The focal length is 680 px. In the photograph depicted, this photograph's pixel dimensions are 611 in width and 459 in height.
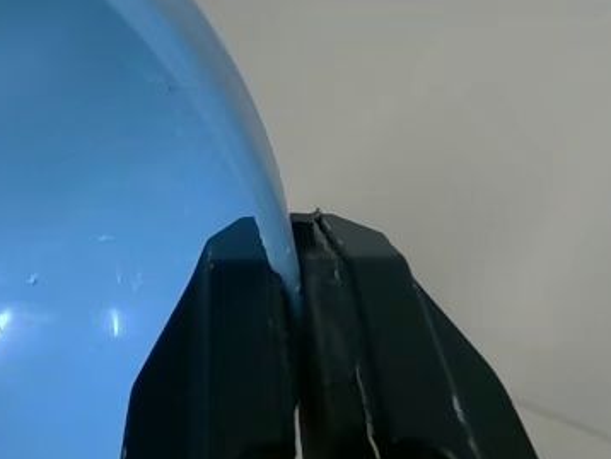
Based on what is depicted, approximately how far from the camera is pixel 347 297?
0.241 ft

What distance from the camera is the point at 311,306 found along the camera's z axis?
73 millimetres

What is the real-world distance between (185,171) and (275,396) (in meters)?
0.051

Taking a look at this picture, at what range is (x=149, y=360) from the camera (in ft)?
0.221

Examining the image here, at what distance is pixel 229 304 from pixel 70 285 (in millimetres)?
69

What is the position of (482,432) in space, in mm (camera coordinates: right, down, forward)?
(16, 18, 65)

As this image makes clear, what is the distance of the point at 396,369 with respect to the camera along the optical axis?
0.218ft

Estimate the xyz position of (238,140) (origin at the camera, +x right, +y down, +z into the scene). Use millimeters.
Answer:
(-7, -9, 69)

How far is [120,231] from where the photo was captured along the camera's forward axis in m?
0.119

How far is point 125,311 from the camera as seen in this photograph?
12.5cm

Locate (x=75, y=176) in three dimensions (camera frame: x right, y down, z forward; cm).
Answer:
(-4.1, -0.9, 11.6)

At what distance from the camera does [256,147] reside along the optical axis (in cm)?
7.1

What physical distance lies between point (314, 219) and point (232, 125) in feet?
0.073

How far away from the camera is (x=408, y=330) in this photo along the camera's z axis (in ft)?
0.231

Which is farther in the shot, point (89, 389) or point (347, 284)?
point (89, 389)

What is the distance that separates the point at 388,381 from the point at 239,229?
0.026 metres

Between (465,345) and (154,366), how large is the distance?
3.2cm

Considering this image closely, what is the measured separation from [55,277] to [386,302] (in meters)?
0.080

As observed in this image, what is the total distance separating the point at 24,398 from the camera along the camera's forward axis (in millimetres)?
131
